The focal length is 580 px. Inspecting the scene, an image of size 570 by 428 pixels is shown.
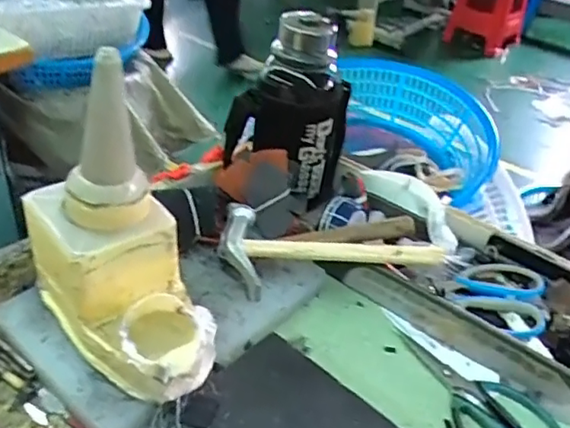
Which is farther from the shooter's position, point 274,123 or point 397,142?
point 397,142

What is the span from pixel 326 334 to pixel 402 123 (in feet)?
2.774

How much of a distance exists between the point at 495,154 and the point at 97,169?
82.5cm

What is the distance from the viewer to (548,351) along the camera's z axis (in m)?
0.592

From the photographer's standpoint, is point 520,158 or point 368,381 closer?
point 368,381

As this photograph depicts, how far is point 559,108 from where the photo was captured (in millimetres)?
2478

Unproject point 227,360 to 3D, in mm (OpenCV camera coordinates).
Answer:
(-57, 144, 564)

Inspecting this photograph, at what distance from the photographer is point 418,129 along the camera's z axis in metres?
1.325

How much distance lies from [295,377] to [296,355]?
27 millimetres

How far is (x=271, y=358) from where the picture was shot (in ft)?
1.835

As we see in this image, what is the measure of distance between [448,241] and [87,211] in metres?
0.403

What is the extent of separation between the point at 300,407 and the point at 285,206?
0.266 meters

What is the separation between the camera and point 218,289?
625mm

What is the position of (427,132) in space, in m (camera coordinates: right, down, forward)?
(0.323, -0.186, 1.303)

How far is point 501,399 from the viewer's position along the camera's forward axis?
57.2 cm

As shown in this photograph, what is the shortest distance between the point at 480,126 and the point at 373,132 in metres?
0.239

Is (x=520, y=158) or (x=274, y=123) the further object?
(x=520, y=158)

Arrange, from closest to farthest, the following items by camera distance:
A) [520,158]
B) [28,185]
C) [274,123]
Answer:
[274,123] < [28,185] < [520,158]

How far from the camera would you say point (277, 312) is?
2.061ft

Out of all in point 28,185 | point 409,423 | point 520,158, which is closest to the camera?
point 409,423

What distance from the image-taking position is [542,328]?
60.7 cm

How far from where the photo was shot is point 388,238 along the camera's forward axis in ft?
2.130

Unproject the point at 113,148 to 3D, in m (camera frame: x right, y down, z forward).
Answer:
(-0.144, -0.055, 0.483)
